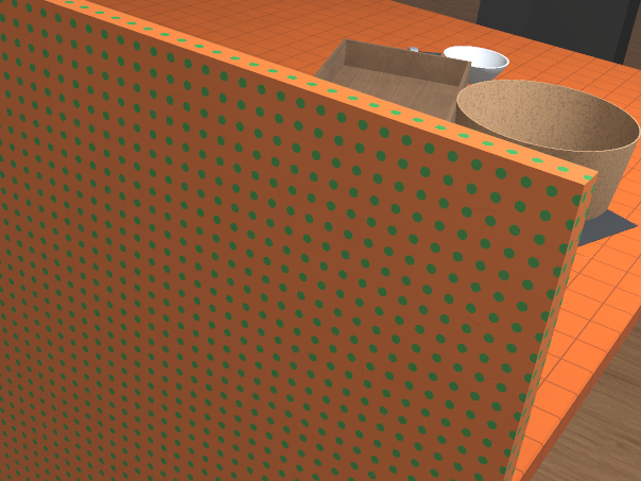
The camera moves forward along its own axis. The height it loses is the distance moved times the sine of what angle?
30°
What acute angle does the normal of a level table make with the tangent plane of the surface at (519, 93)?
6°
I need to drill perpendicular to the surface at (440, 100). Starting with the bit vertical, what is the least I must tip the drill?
0°
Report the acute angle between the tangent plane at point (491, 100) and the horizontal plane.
83°
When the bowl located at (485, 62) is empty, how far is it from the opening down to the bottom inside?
2.7 cm
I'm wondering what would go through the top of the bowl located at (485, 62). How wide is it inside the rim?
8.8 cm
